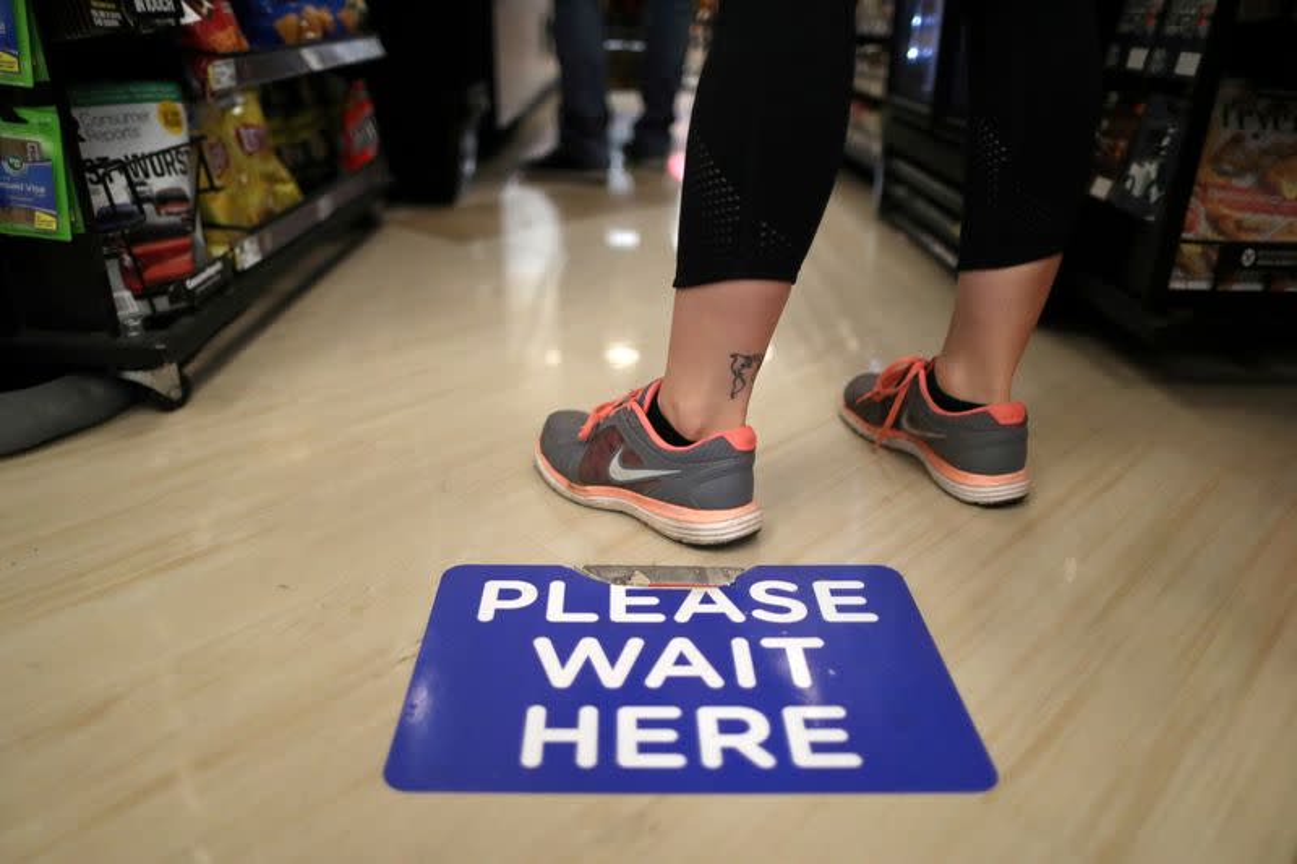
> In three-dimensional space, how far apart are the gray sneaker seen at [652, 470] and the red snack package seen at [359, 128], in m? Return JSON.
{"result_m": 1.21}
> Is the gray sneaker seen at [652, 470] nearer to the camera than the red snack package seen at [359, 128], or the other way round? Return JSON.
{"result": "gray sneaker"}
